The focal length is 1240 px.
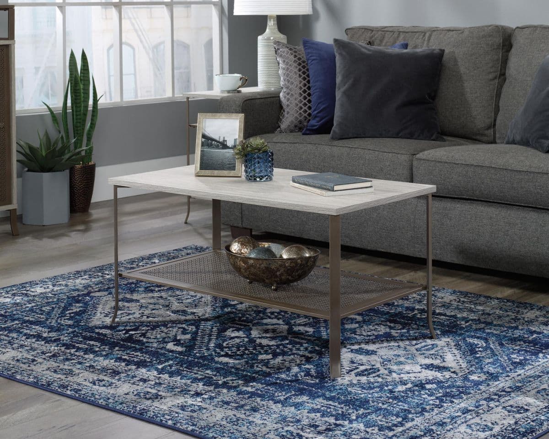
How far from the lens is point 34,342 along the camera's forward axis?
144 inches

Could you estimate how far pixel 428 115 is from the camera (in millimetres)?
5423

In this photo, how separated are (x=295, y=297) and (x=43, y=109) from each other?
350 cm

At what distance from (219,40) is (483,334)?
15.1ft

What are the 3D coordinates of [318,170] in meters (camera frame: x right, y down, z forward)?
(0.18, -0.20, 5.17)

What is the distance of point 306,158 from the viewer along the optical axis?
5.24 metres

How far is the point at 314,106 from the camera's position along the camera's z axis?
566 centimetres

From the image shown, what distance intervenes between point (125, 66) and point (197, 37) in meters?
0.77

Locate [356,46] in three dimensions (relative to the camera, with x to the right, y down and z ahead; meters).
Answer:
(0.36, -0.76, 5.46)

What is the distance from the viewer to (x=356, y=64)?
212 inches

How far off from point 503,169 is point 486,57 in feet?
3.96

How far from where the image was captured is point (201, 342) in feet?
12.0

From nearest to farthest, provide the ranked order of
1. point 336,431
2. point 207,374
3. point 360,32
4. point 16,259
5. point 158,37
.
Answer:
point 336,431
point 207,374
point 16,259
point 360,32
point 158,37

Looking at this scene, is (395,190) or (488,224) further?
(488,224)

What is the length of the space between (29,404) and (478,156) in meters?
2.18

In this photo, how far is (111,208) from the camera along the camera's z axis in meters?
6.79

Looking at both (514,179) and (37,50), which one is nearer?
(514,179)

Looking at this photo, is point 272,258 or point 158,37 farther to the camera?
point 158,37

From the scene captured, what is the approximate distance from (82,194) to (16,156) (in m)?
0.49

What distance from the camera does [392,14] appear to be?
7.11 metres

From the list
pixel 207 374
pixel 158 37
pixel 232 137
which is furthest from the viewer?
pixel 158 37

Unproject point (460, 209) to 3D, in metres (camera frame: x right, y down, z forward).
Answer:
(0.69, -0.04, 4.62)

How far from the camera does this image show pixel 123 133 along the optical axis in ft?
23.6
